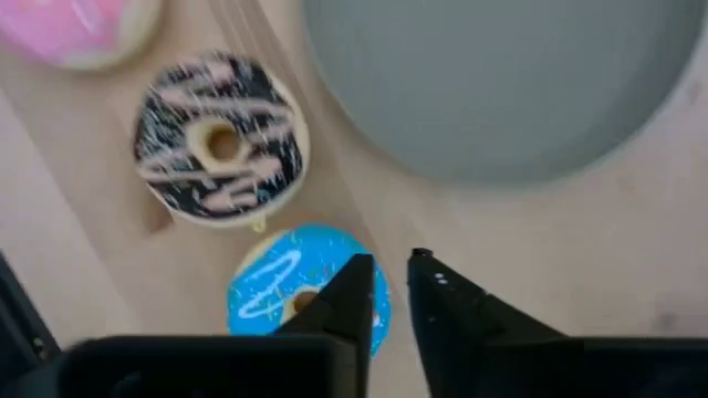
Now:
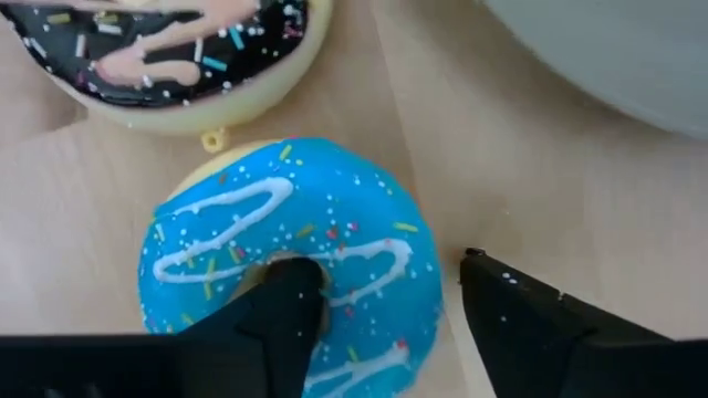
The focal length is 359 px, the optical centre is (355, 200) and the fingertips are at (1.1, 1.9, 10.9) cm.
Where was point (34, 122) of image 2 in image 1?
[143, 228]
